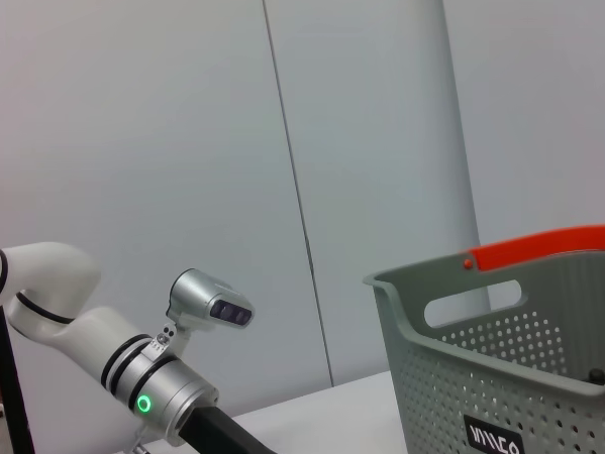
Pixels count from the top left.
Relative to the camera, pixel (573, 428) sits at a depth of 323 mm.
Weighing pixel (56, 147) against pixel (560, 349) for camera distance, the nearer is pixel (560, 349).
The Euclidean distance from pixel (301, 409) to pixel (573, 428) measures 502 mm.
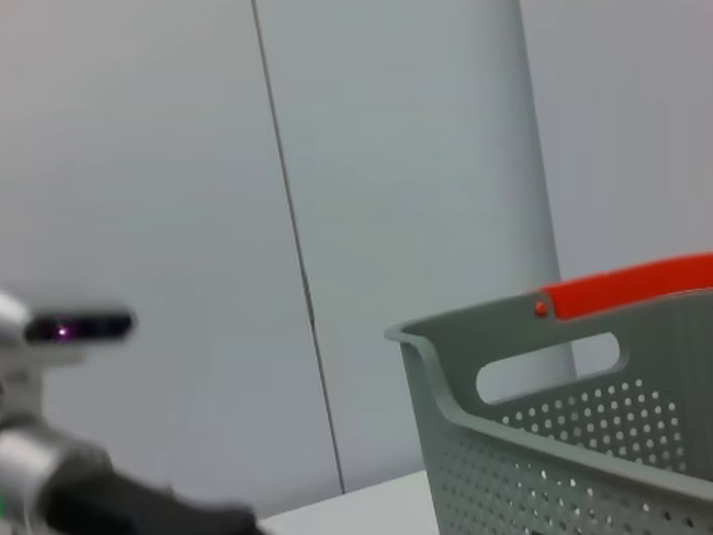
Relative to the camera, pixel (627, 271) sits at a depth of 615 mm.
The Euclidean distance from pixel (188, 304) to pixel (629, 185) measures 404 mm.
